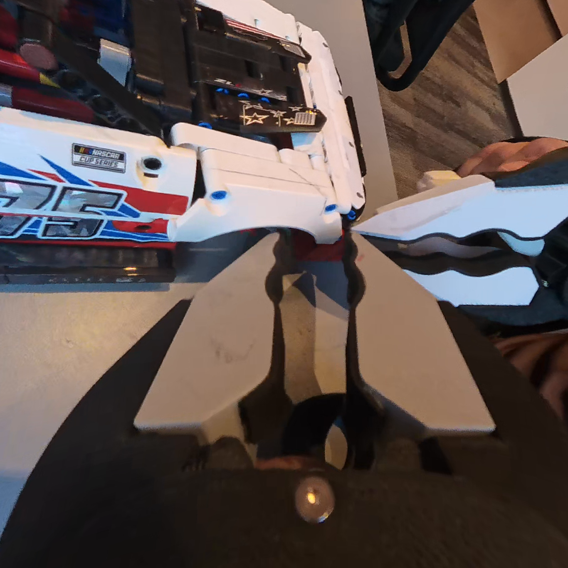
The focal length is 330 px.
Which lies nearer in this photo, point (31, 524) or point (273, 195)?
point (31, 524)

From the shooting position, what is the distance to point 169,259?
13.7 cm

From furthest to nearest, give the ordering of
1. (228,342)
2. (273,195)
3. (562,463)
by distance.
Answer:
1. (273,195)
2. (228,342)
3. (562,463)

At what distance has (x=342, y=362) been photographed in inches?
6.84

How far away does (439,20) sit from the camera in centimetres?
72.7

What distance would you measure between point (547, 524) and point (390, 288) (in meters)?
0.06

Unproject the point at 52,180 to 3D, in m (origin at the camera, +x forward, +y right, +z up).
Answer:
(0.095, -0.061, 0.029)

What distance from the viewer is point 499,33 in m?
2.77

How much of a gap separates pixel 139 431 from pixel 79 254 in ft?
0.26

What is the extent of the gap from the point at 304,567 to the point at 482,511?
26mm

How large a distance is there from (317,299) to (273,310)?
8.7 centimetres

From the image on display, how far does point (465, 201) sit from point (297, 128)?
0.253ft

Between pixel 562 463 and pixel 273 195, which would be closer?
pixel 562 463

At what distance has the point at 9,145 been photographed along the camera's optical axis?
3.40 inches

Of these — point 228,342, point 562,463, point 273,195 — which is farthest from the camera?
point 273,195

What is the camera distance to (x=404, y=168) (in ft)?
4.79

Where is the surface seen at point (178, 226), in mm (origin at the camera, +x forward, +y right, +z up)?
(117, -35, 20)

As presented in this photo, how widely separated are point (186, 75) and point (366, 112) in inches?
7.19

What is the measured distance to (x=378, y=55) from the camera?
0.74 metres

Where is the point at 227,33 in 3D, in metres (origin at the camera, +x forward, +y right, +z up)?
(0.124, -0.021, 0.096)

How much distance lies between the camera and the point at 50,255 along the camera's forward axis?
4.65 inches

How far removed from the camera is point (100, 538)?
0.167 ft
